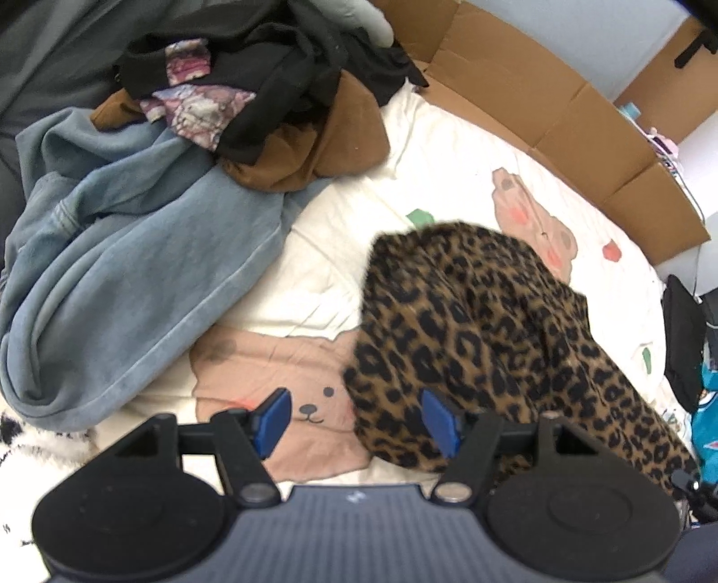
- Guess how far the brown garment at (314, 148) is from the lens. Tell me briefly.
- 36.7 cm, roughly.
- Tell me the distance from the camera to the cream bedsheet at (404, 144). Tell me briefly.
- Somewhere near 46.1 cm.
